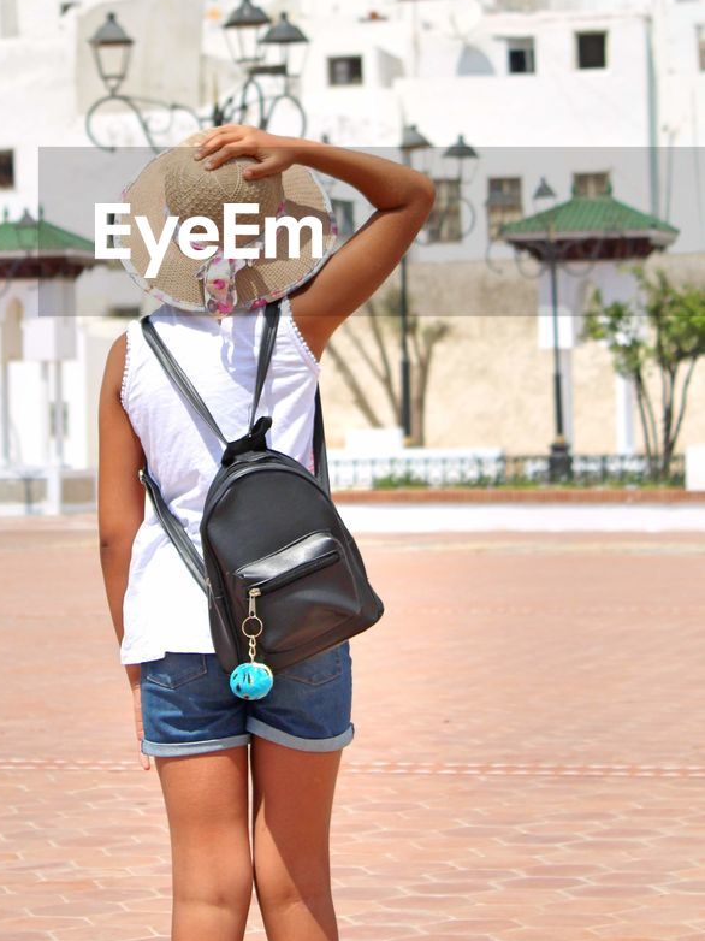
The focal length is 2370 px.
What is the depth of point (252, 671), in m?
3.967
